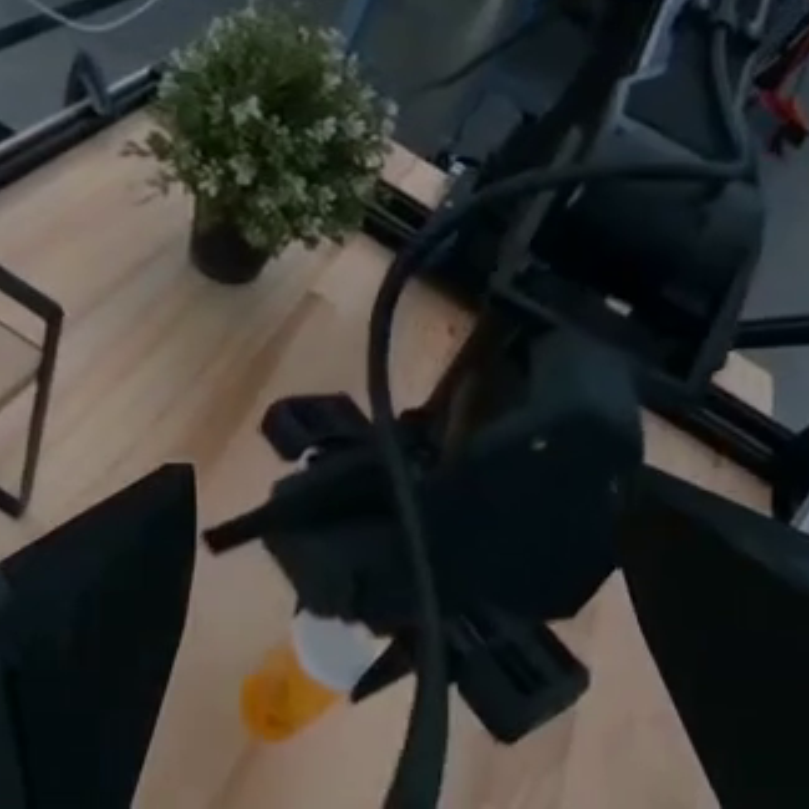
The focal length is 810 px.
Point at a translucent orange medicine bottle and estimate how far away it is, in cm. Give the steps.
Position in the image: (314, 668)
Edge pixels: (273, 653), (337, 703)
Span in pixels = √((337 − 273)² + (703 − 653)²) = 81 px
Actual span ≈ 4.0 cm
Depth = focal length × actual span ÷ span in pixels = 810 × 4.0 ÷ 81 = 40.0 cm
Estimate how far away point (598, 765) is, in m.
0.516
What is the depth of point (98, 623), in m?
0.073
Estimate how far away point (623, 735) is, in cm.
53.7
